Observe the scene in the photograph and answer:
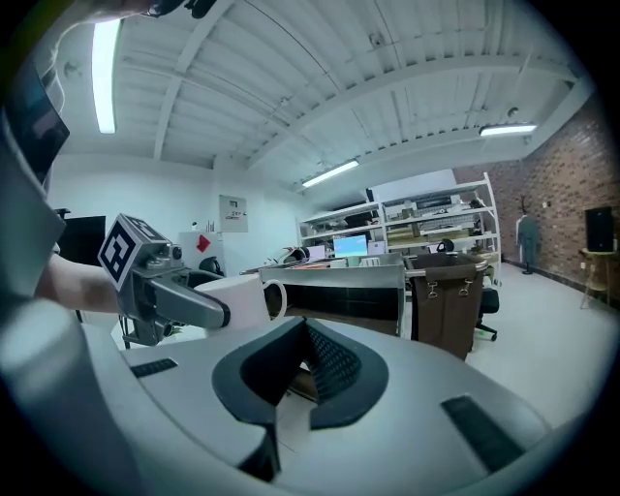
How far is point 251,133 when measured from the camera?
1703mm

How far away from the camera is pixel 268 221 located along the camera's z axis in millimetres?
2933

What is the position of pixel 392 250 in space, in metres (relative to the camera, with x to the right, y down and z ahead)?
(1.738, 0.040, 2.659)

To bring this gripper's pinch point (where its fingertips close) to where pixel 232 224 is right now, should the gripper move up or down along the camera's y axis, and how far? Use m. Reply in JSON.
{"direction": "up", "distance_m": 0.433}

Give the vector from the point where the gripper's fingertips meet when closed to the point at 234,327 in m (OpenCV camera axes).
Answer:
(-0.063, 0.026, 0.020)

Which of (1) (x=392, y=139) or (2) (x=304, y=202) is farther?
(2) (x=304, y=202)

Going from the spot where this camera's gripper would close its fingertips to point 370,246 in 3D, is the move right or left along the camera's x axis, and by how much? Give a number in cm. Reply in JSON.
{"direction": "right", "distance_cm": 101.1}

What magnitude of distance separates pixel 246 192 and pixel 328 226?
2362 millimetres

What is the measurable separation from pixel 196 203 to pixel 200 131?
1049 millimetres

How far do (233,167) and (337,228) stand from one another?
10.430ft

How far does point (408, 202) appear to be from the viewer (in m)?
2.24

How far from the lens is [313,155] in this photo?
2.50 m

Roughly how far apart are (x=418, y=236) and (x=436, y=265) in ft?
6.14

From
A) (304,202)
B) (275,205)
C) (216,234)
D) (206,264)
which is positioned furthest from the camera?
(304,202)

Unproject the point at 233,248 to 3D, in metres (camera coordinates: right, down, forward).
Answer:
(-1.108, 0.001, 2.123)

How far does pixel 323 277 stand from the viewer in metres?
0.60

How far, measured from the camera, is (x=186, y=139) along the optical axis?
143.4 centimetres

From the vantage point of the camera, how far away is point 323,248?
287.3 centimetres

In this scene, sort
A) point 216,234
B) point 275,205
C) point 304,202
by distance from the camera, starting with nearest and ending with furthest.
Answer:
point 216,234
point 275,205
point 304,202

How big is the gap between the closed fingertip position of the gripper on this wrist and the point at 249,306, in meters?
0.07

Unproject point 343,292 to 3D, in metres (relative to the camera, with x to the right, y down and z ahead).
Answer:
(0.274, 0.318, 1.018)

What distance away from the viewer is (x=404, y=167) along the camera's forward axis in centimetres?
250.9

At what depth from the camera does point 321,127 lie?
178.6 centimetres

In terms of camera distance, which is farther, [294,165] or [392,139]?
[294,165]

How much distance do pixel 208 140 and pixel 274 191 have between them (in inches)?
67.68

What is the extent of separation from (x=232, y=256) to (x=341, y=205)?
3792mm

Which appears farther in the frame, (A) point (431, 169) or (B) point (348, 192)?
(B) point (348, 192)
